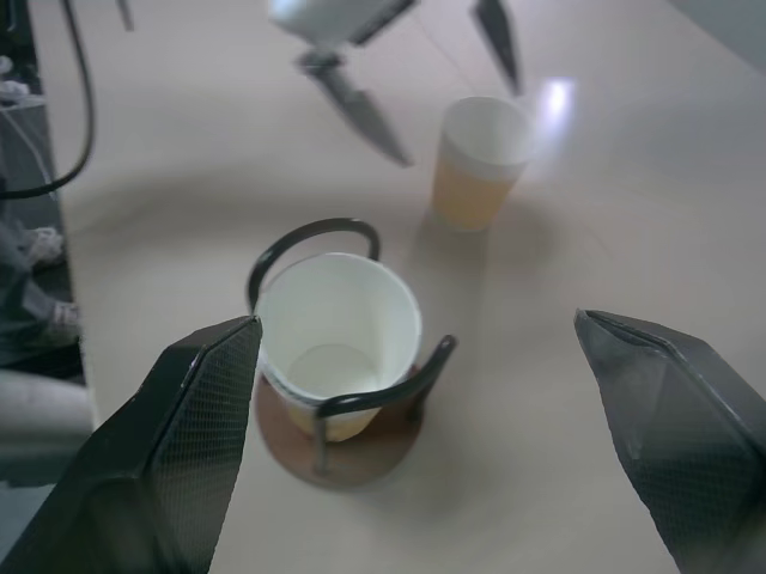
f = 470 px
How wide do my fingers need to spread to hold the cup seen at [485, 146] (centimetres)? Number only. 6.0
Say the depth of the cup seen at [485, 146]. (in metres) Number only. 0.335
